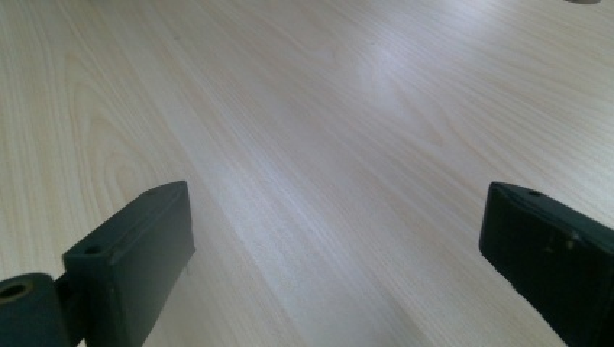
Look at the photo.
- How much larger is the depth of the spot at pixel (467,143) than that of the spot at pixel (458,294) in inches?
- 2.1 in.
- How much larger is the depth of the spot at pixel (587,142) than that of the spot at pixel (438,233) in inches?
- 1.5 in.
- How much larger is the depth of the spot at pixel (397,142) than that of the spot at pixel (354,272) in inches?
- 1.9 in.
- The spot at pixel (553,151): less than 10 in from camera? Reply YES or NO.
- YES.
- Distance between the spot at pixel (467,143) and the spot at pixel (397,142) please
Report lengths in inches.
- 1.7 in.
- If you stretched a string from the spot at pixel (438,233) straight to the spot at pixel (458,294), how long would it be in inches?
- 1.2 in.
